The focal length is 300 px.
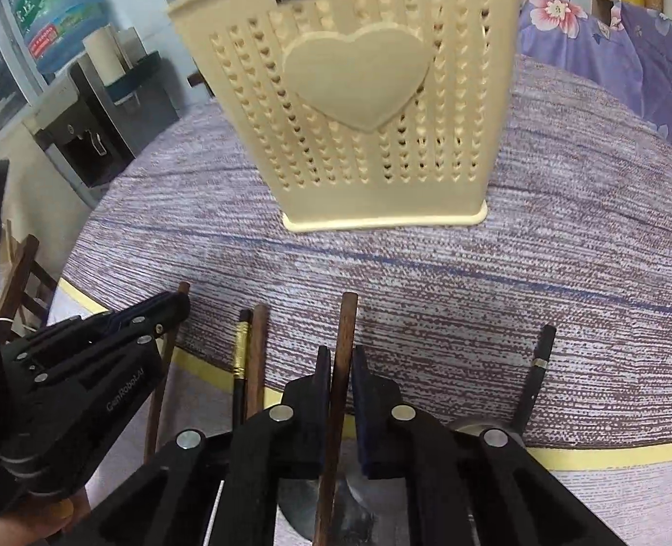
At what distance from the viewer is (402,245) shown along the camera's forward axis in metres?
0.173

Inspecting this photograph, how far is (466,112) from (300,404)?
0.434 feet

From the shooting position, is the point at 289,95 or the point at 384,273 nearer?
the point at 289,95

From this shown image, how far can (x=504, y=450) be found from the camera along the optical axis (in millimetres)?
57

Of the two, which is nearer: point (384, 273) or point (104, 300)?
point (384, 273)

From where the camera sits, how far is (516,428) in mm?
104

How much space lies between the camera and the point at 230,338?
0.165 meters

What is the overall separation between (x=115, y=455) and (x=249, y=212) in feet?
0.679

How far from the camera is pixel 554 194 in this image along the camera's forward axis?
0.545 feet

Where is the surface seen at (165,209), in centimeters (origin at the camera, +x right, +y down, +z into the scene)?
(-16.4, -6.1, 25.3)

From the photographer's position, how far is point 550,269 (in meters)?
0.143

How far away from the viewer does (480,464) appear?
0.188 ft

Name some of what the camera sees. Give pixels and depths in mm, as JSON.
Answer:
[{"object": "smooth cream plastic holder", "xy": [364, 109], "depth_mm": 116}, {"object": "glossy metal spoon", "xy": [353, 515], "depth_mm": 100}, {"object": "black chopstick", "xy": [241, 354], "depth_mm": 153}]

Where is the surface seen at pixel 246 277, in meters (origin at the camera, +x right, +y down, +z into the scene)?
(-0.057, 0.003, 0.186)

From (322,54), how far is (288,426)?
12.8 cm

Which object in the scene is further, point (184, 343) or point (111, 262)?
point (111, 262)

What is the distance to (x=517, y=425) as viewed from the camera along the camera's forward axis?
10.5cm

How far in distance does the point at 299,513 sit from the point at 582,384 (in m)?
0.150
